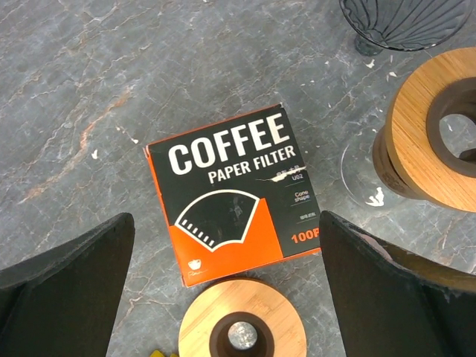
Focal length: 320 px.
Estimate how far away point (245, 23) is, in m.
0.358
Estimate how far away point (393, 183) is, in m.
0.236
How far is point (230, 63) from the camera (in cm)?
35.4
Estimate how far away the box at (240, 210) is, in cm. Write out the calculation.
Physical size ≈ 13.2 cm
Edges: (215, 123), (257, 266)
Size in the image = √((257 - 215)² + (266 - 123)²) = 149 px
Distance from the camera = focal length × physical size / size in the image = 320 × 13.2 / 149 = 28.3 cm
